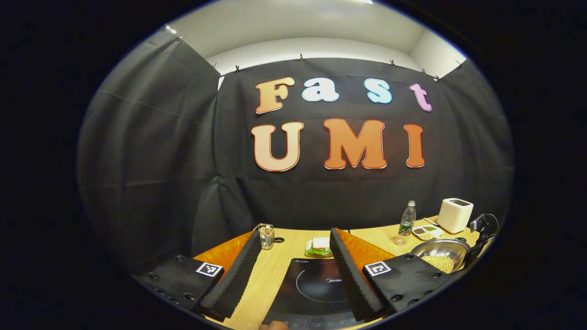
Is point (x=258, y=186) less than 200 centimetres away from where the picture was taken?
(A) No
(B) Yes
(B)
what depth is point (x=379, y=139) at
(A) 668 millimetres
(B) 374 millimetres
(A)
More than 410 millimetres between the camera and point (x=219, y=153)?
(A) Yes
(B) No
(A)
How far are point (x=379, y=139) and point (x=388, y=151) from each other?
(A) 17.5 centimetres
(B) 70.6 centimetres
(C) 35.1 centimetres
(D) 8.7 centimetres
(D)
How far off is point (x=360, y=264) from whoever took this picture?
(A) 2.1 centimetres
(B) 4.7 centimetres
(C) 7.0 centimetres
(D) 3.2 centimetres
(C)
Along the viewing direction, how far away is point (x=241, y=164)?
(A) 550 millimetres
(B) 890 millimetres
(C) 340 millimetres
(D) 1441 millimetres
(B)
